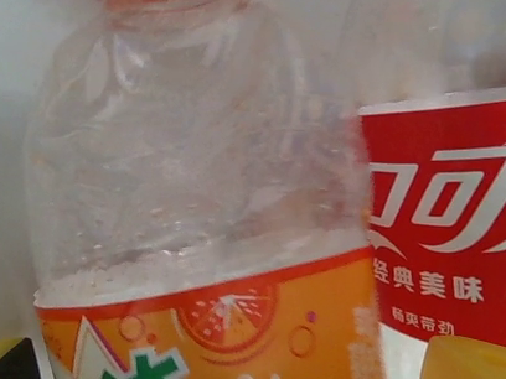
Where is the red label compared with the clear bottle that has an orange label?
To the right of it.
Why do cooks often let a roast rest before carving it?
Resting helps the meat hold on to its juices when it is cut.
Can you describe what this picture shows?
It is a close-up of a clear plastic bottle with an orange label showing a citrus slice. Beside it on the right is a red label with white Chinese writing, and yellow gripper tips show at the bottom edges.
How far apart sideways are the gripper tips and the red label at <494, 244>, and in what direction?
Right: 45mm.
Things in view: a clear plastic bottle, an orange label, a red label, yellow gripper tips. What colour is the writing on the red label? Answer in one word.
White
